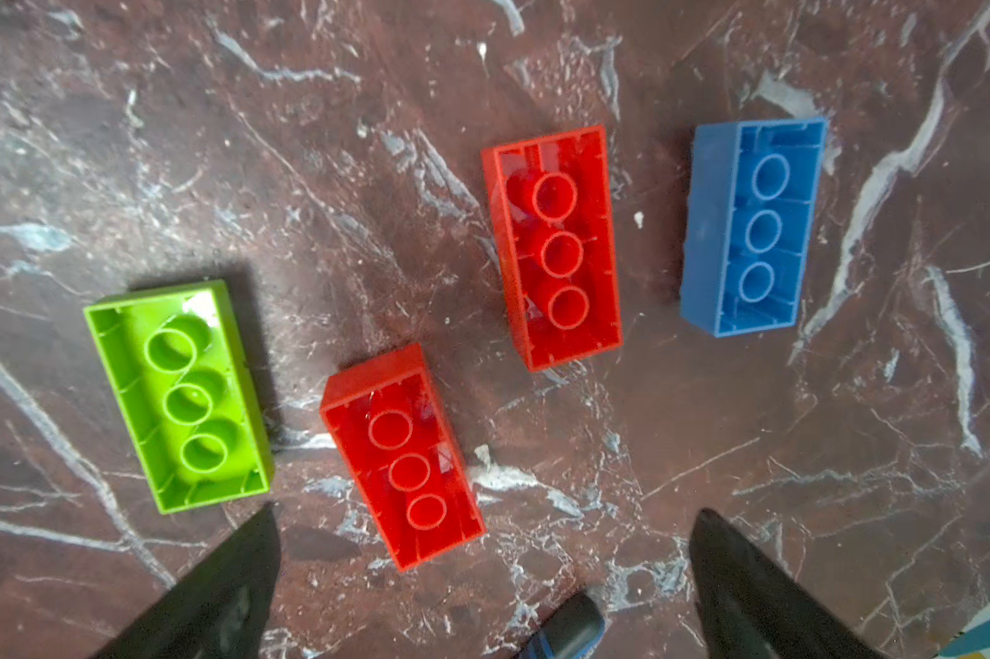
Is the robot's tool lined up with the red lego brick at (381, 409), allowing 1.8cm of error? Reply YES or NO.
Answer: NO.
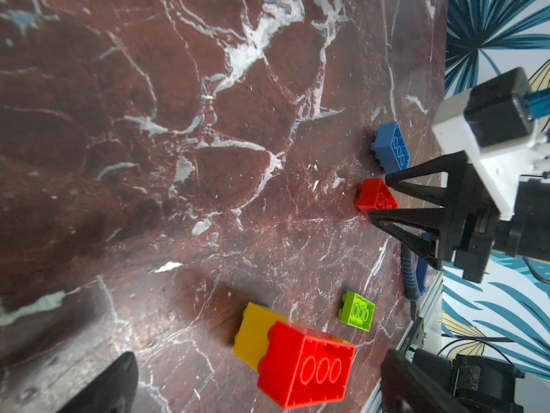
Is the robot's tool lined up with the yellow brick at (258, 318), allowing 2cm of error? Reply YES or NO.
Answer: NO.
